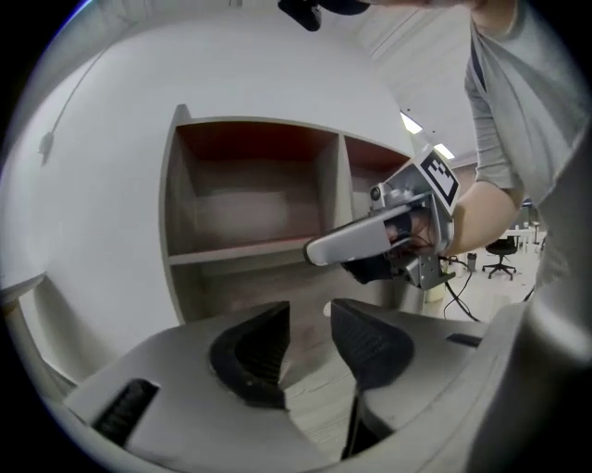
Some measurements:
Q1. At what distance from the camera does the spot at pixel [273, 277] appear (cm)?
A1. 31.3 centimeters

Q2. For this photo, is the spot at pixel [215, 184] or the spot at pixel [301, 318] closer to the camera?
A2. the spot at pixel [215, 184]

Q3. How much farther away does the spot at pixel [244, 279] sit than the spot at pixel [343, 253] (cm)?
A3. 17.7 centimeters

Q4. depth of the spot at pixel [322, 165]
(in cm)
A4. 31.0 centimeters

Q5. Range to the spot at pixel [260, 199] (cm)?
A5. 31.2 centimeters

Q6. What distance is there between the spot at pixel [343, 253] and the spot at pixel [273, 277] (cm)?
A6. 24.0 centimeters

